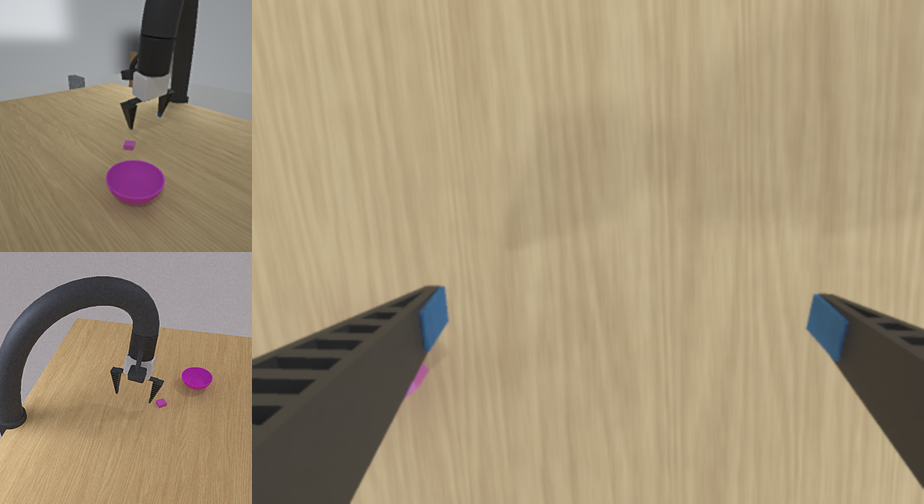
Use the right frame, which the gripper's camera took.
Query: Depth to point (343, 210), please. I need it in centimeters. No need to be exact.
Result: I'd say 14 cm.
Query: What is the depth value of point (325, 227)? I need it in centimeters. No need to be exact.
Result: 14 cm, roughly.
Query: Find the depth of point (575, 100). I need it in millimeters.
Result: Point (575, 100) sits about 145 mm away.
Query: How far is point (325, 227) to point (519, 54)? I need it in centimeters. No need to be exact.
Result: Roughly 9 cm.
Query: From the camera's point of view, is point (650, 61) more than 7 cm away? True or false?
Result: true
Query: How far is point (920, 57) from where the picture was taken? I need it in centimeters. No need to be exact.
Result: Roughly 15 cm.
